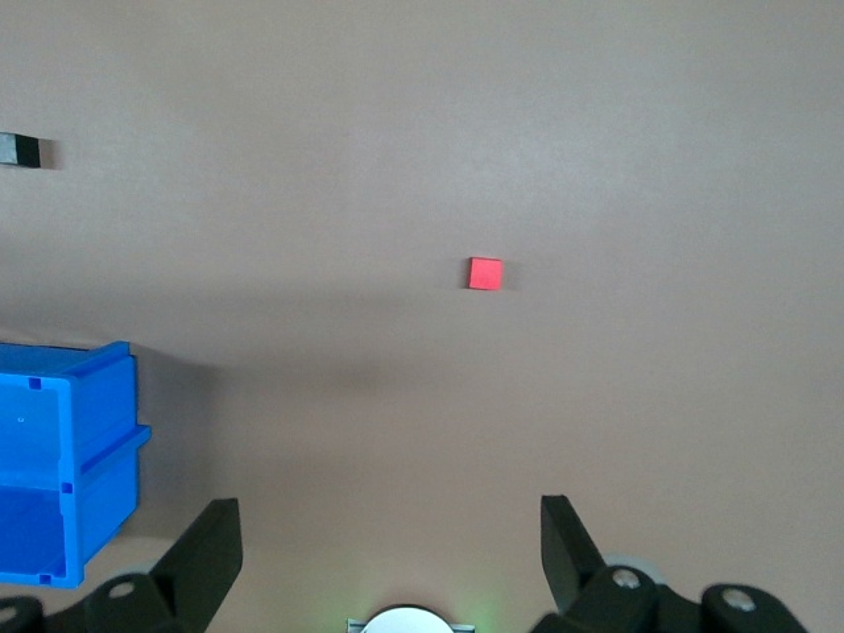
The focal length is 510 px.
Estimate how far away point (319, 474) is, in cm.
69.7
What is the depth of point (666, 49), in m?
0.583
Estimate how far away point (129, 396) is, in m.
0.664
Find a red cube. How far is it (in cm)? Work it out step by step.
Pixel: (487, 273)
Edge pixels: (467, 272), (503, 275)
Apparent size = √((503 − 467)² + (275 − 272)²) = 36 px
Physical size ≈ 4.3 cm
Distance = focal length × physical size / apparent size = 510 × 4.3 / 36 = 60.9 cm
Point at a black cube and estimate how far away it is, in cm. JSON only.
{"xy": [23, 150], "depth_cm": 61.4}
